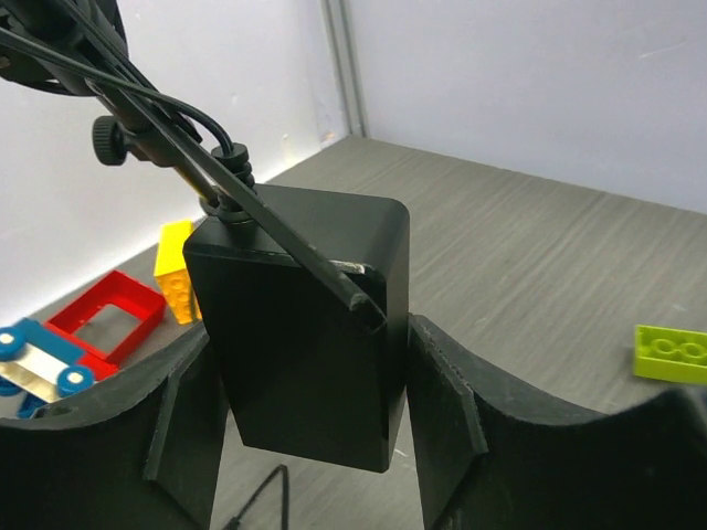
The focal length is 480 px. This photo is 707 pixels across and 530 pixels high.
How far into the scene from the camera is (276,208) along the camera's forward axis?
114mm

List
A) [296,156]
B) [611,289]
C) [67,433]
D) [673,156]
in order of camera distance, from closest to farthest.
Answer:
[67,433] < [611,289] < [673,156] < [296,156]

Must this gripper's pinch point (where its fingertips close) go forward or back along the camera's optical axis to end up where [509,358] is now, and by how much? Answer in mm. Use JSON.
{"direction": "forward", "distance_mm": 223}

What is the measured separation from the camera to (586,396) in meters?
0.335

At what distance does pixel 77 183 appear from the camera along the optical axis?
55.2 centimetres

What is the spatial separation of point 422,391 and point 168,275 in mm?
373

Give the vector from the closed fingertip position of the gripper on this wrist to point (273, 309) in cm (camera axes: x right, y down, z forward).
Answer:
(-0.7, -0.9, -4.1)

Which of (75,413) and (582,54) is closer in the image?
(75,413)

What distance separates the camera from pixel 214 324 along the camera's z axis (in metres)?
0.114

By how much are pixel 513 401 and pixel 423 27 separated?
647 mm

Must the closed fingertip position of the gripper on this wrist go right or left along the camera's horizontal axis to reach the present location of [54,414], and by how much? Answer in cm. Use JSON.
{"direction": "left", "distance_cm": 3.2}

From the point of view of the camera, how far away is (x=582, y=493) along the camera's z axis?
5.2 cm

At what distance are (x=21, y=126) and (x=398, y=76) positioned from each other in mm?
489

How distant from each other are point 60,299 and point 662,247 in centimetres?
63.8

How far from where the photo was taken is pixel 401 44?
669 mm

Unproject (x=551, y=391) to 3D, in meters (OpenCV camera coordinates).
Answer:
(0.139, 0.089, 0.342)

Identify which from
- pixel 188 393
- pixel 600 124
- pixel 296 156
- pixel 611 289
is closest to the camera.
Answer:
pixel 188 393

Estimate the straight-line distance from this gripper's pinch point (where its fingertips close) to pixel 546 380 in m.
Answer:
0.260

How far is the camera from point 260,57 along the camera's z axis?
2.187ft

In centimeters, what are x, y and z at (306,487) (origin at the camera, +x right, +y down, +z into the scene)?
(-3.1, 14.8, 31.3)

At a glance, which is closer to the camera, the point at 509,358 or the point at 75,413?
the point at 75,413

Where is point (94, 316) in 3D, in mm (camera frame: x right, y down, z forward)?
(-280, 56, 497)

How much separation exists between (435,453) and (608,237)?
433mm

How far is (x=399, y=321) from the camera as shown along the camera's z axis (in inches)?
4.61

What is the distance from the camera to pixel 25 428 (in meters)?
0.044

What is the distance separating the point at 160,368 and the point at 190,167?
0.050m
